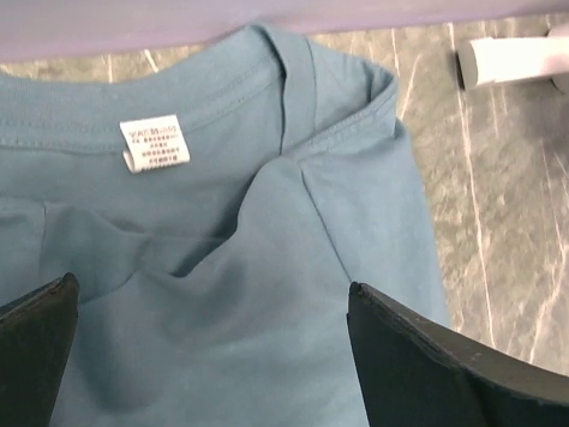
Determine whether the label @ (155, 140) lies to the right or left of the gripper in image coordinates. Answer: left
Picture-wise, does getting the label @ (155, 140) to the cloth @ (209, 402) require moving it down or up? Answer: down
